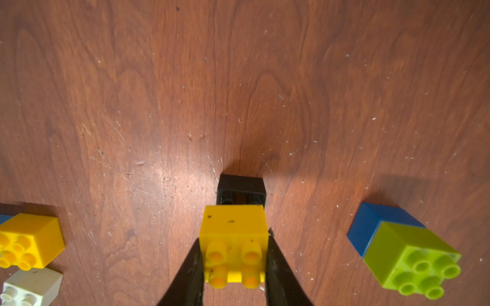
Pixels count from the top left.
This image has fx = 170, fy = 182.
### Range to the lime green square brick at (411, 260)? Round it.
10 centimeters

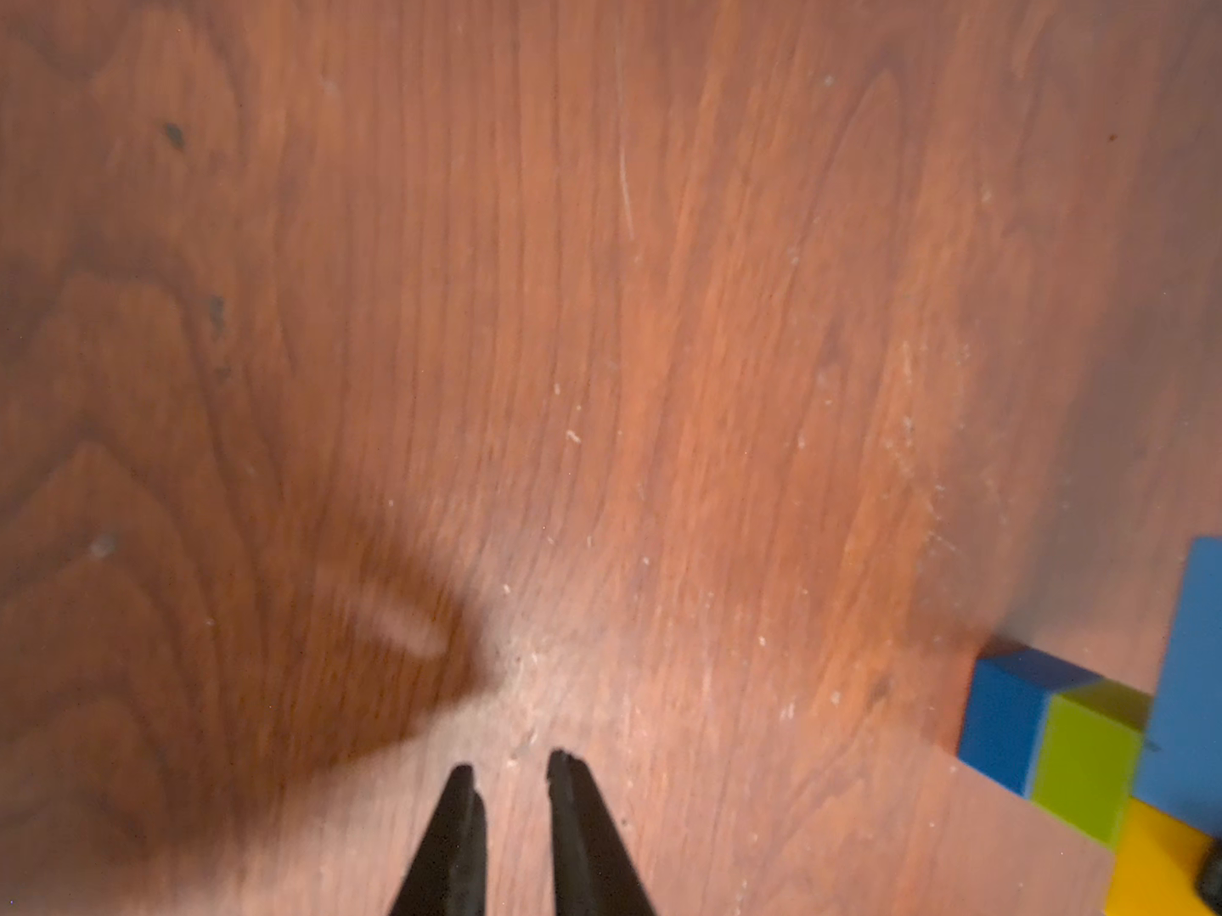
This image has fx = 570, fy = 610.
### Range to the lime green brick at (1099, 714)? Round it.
15 centimeters

